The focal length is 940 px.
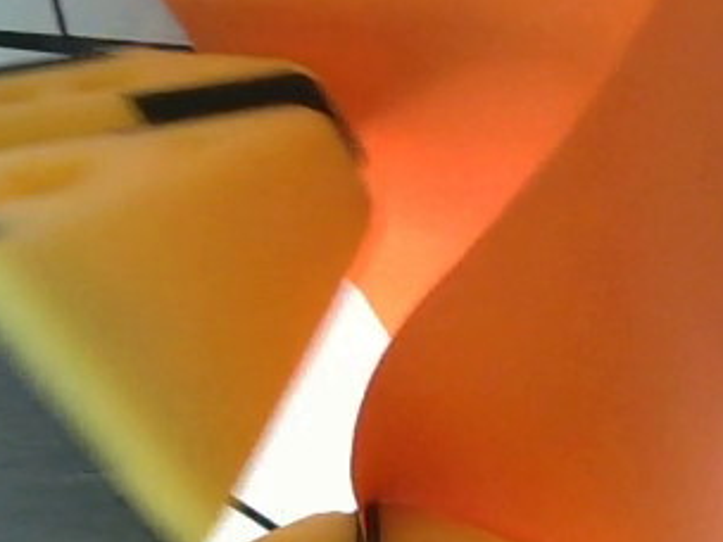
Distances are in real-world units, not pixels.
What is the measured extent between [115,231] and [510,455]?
0.147 feet

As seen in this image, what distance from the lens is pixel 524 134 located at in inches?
4.16

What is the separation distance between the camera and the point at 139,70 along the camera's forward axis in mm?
117

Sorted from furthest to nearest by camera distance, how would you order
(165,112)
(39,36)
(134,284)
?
1. (39,36)
2. (165,112)
3. (134,284)

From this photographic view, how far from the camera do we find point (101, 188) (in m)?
0.082

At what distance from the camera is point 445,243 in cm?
12.1

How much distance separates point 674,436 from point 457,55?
48mm

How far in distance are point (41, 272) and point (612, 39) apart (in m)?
0.059

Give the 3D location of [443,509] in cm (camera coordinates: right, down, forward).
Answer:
(0.8, 2.4, 9.6)

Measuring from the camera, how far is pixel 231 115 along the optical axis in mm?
105

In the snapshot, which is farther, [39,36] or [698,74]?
[39,36]

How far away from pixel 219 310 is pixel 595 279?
0.035 metres

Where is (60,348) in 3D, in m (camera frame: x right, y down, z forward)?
(-0.024, 0.006, 0.076)

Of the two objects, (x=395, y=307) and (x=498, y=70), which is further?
(x=395, y=307)

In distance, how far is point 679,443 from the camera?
96 millimetres

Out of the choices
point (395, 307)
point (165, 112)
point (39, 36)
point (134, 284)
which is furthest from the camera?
point (39, 36)

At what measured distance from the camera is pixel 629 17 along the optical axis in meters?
0.091

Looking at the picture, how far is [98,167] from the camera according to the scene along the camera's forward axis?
88mm

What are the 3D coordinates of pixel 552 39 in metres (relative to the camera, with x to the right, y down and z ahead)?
(0.020, -0.025, 0.098)

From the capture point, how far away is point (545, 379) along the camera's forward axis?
0.303 ft

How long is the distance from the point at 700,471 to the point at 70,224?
0.219ft

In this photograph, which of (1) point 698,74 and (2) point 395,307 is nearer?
(1) point 698,74

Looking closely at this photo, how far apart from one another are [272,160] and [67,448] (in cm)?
3.2
